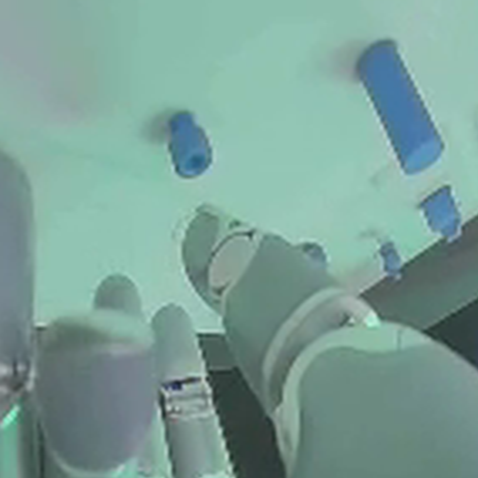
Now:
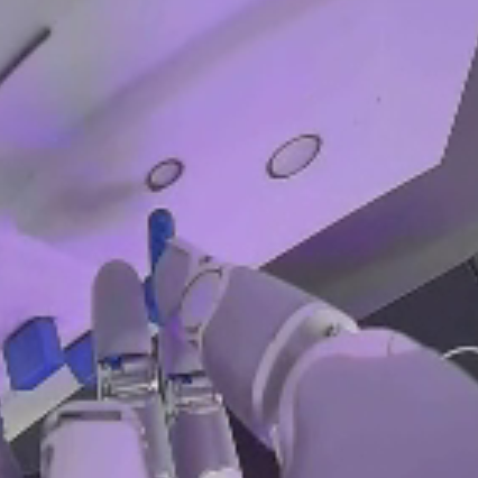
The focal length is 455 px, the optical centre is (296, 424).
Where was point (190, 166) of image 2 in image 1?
out of view
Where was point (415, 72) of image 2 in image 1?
out of view
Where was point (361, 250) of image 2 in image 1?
out of view
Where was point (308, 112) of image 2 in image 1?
out of view
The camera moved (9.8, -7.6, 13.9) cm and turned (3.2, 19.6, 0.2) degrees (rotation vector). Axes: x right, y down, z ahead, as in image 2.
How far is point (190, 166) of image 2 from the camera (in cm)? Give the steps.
Same point in image 1: out of view, so can't triangulate
Depth by eye ≈ 13.5 cm
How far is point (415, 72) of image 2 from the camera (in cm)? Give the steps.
Same point in image 1: out of view, so can't triangulate
Depth by eye ≈ 15.0 cm
